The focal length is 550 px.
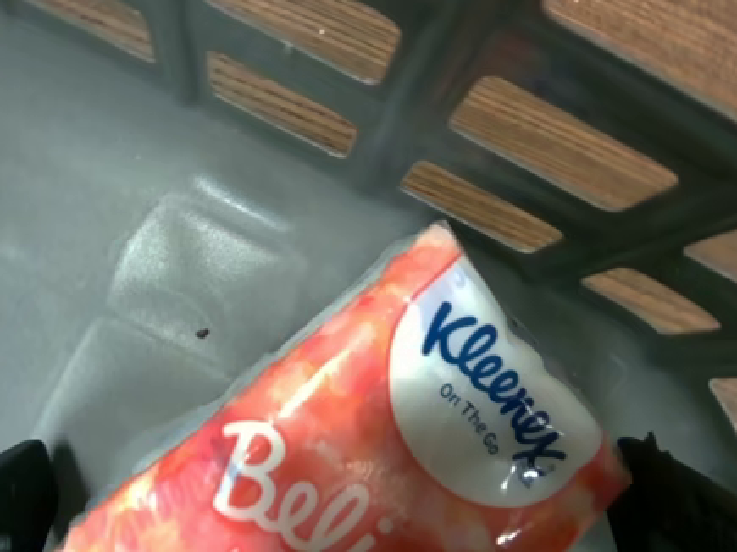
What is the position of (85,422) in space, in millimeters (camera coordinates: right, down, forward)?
(-52, 27, 98)

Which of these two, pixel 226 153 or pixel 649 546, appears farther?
pixel 226 153

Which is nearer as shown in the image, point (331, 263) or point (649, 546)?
point (649, 546)

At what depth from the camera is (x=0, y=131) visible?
3.94 inches

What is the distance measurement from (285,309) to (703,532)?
0.241ft

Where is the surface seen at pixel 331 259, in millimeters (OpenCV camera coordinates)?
(-8, -3, 108)

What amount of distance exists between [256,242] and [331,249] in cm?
1.5

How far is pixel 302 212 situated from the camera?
0.356 ft

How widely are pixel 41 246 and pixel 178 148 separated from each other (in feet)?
0.105

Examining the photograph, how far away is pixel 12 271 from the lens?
99 mm

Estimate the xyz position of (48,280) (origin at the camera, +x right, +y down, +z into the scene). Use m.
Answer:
(-0.060, 0.001, 0.099)

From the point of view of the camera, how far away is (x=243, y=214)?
10.7 centimetres

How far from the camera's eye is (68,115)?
0.335 feet

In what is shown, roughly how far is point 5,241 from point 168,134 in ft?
0.120

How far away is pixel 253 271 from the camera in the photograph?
10.6 centimetres

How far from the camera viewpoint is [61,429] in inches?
3.83

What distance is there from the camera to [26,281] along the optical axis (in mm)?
99

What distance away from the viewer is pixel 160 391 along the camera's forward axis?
0.101 metres

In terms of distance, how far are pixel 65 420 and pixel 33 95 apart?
0.062 metres
